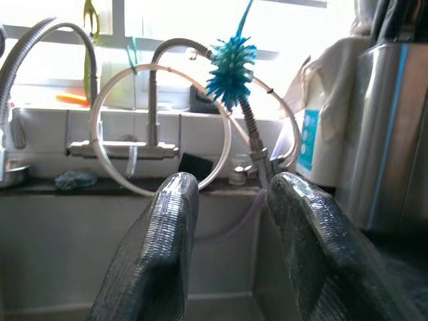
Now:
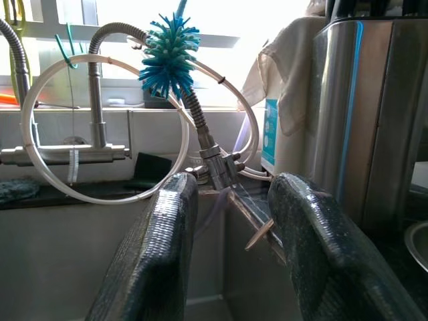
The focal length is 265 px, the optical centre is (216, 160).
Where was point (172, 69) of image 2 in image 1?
[234, 80]
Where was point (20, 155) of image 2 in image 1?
[86, 149]
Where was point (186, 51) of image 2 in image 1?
[246, 65]
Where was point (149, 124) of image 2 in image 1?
[196, 128]
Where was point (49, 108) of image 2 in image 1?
[109, 109]
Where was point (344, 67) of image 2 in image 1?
[388, 85]
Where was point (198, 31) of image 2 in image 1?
[255, 48]
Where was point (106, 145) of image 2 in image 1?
[158, 144]
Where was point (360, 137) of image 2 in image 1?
[399, 148]
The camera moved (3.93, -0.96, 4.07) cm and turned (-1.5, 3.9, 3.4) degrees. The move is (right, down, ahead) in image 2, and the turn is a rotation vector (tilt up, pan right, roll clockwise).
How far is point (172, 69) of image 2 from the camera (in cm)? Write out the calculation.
Same point in image 1: (234, 80)
Lens distortion: small
Without the rotation = (234, 80) rotated by (1.5, -3.9, -3.4) degrees = (211, 72)
Shift in x = 211 - 172 = 39 px
Pixels from centre = 211 - 216 = -5 px
Depth = (focal length * move right - pixels from centre * move ahead) / shift = (265 * 3.93 - (-5) * 4.07) / 39 = (1041.45 - (-20.35)) / 39 = 1061.8 / 39 = 27.2 cm
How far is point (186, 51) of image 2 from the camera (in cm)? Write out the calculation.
Same point in image 1: (246, 65)
Lens distortion: small
Without the rotation = (246, 65) rotated by (1.5, -3.9, -3.4) degrees = (222, 56)
Shift in x = 222 - 186 = 36 px
Pixels from centre = 222 - 216 = 6 px
Depth = (focal length * move right - pixels from centre * move ahead) / shift = (265 * 3.93 - 6 * 4.07) / 36 = (1041.45 - 24.42) / 36 = 1017.03 / 36 = 28.3 cm
